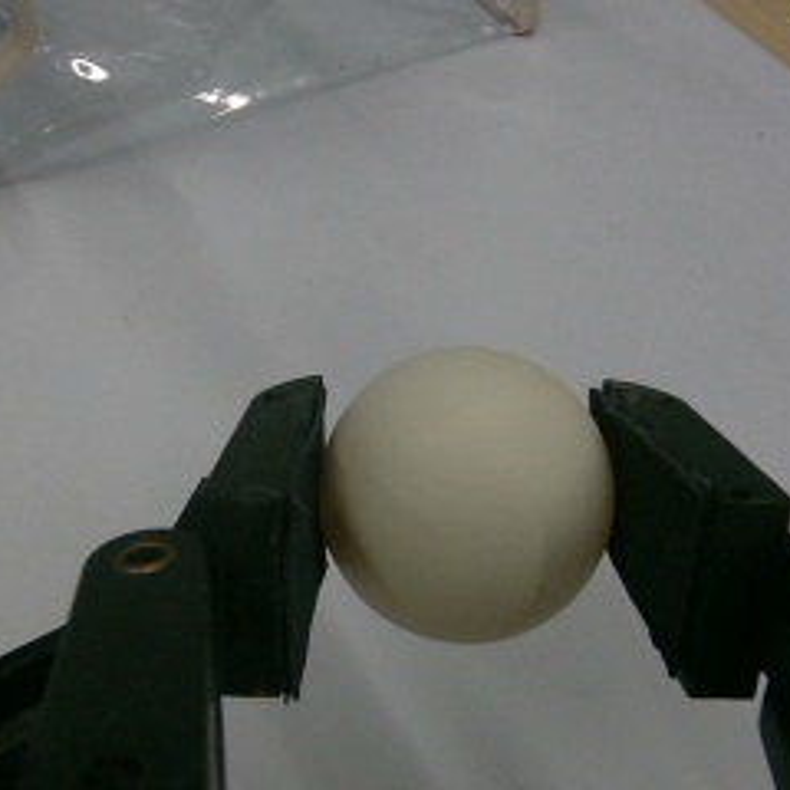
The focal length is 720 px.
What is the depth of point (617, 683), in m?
0.163
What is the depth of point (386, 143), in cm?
25.0
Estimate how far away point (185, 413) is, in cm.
18.5
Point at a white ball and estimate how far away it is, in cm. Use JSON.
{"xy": [465, 465], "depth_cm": 7.8}
